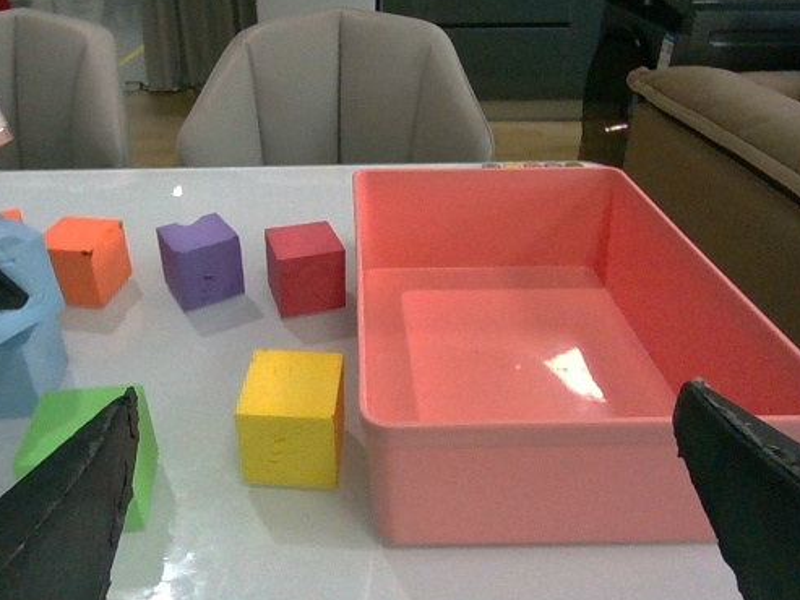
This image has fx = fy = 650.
Q1. How wide should I open the fingers to get around the yellow cube at (291,419)?
A1. The breadth of the yellow cube at (291,419) is about 6.4 centimeters.

Q2. Tell me the distance between the pink bin at (521,479) and the yellow cube at (291,419).
A2. The pink bin at (521,479) and the yellow cube at (291,419) are 13.1 centimeters apart.

Q3. In this picture, how far from the camera is the pink bin at (521,479)?
A3. As far as I can tell, the pink bin at (521,479) is 33.3 centimeters from the camera.

